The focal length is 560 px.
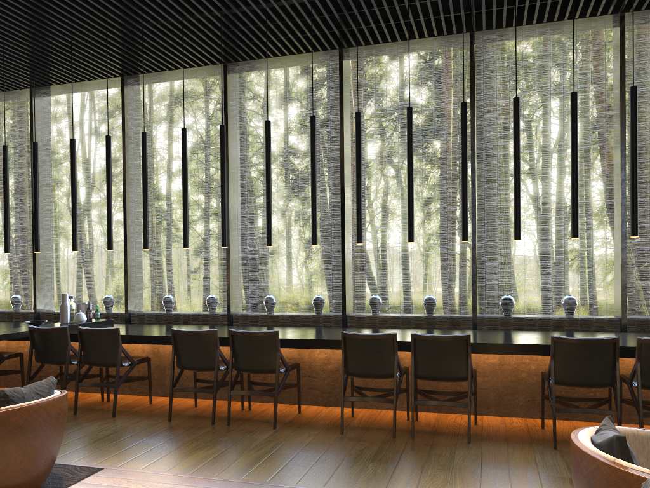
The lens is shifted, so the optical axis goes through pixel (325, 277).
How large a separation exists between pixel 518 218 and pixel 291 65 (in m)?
3.52

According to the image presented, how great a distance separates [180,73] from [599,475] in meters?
6.82

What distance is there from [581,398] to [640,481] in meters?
2.63

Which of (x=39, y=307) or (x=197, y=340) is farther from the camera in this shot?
(x=39, y=307)

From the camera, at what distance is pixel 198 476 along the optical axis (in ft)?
12.0

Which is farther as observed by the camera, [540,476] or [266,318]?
[266,318]

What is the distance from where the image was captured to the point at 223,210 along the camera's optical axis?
578cm

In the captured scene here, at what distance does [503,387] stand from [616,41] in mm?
3825

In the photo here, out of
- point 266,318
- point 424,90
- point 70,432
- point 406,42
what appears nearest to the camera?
point 70,432

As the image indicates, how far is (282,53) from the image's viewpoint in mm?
6807

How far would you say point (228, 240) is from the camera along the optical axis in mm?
7072

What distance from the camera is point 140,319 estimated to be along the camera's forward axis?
24.7ft

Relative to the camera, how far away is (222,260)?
21.4 meters

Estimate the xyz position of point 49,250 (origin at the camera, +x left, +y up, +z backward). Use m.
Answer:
(4.00, 0.40, -8.16)

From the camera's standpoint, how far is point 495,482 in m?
3.49

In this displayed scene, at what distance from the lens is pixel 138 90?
25.4 feet

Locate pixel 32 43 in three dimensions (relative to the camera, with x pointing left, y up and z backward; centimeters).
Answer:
(333, 266, -640)

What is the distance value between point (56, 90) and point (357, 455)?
674 centimetres

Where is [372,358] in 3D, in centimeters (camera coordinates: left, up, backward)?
(-39, -66, -458)

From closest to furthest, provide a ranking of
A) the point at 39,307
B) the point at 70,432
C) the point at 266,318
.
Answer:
the point at 70,432, the point at 266,318, the point at 39,307

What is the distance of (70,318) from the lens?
257 inches

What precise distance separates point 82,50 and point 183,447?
4905mm

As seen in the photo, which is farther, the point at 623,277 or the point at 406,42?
the point at 406,42
